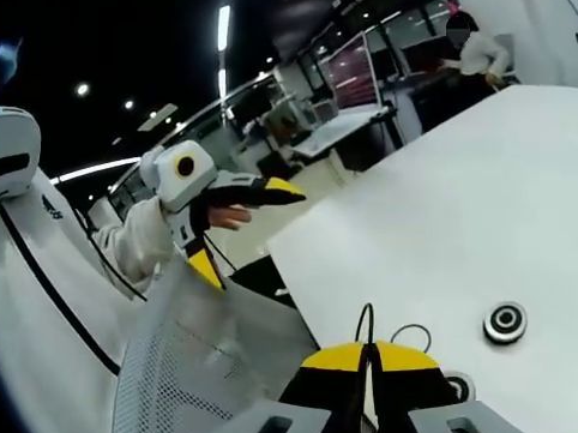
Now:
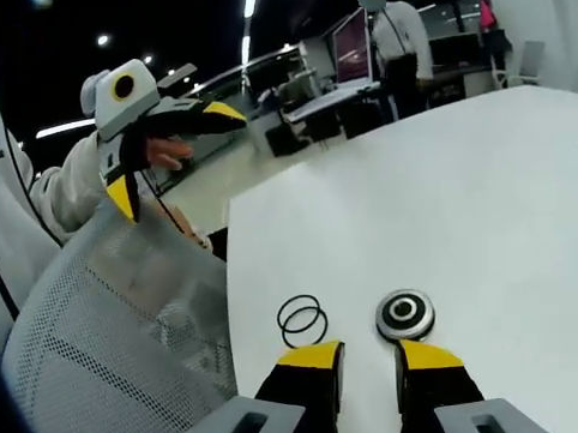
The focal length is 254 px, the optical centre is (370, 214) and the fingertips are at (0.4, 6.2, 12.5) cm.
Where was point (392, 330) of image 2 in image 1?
[499, 335]
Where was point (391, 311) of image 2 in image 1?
[497, 319]
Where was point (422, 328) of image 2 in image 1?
[519, 333]
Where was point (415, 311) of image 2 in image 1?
[515, 319]
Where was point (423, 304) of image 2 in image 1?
[520, 313]
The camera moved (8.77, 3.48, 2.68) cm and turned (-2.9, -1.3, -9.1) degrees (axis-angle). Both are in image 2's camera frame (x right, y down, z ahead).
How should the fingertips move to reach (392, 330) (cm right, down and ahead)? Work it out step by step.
In image 1: (499, 335)
Lens distortion: too large to triangulate
Depth by eye ≈ 15.8 cm
Right of the camera ≈ 1.5 cm
Down from the camera ≈ 7.8 cm
Offset = (right, down, depth) - fingertips = (1.5, 7.8, 15.8) - (0.4, 6.2, 12.5) = (1.1, 1.6, 3.3) cm
Would the fingertips close on that exact spot? no
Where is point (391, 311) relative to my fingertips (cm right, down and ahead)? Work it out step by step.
In image 1: (497, 319)
Lens distortion: too large to triangulate
Depth by eye ≈ 16.9 cm
Right of the camera ≈ 1.5 cm
Down from the camera ≈ 6.8 cm
Offset = (right, down, depth) - fingertips = (1.5, 6.8, 16.9) - (0.4, 6.2, 12.5) = (1.1, 0.6, 4.4) cm
Would the fingertips close on that exact spot? no
